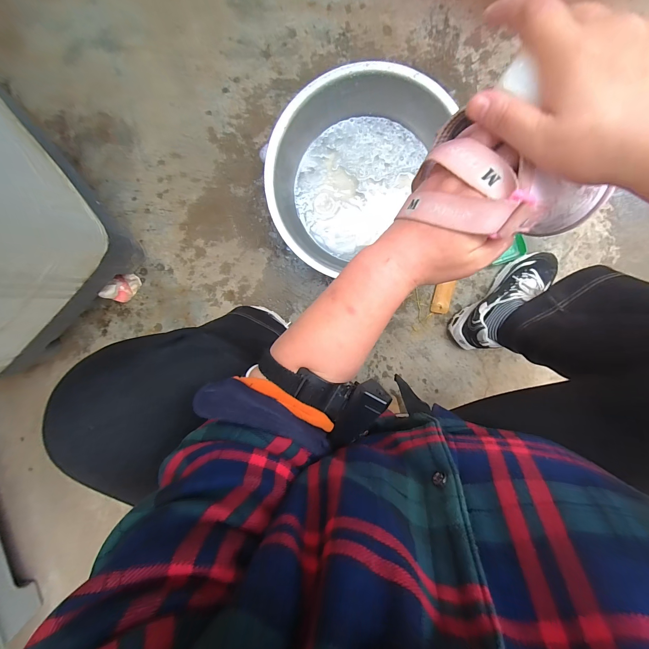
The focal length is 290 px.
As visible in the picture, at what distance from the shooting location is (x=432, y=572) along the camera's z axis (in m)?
0.157

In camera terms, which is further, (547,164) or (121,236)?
(121,236)

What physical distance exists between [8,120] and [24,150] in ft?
0.286

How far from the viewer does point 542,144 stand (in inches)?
6.94

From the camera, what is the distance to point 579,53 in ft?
0.519

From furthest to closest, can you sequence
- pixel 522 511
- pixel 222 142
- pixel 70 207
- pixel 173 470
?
pixel 222 142, pixel 70 207, pixel 173 470, pixel 522 511

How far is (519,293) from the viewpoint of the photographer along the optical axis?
553 mm

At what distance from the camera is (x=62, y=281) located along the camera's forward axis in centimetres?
49.3

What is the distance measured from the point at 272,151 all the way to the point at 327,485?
0.555 m

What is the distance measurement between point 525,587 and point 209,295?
0.672 m

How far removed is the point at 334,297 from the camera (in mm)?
255

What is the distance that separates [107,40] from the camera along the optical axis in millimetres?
641

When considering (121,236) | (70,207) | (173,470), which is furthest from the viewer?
(121,236)

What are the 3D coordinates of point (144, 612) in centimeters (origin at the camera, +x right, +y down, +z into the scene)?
(-7.7, 12.3, 12.6)

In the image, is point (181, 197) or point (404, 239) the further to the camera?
point (181, 197)

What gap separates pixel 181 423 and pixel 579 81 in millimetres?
395

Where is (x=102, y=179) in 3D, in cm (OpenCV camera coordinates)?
(-51.5, -33.6, 68.1)

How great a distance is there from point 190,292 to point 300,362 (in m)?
0.527

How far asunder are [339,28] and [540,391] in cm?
78.1

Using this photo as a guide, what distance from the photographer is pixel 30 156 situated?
18.44 inches

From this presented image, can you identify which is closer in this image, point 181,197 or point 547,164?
point 547,164

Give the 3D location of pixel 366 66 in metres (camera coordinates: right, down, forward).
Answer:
(0.073, -0.450, 0.514)

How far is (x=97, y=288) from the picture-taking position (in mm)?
613
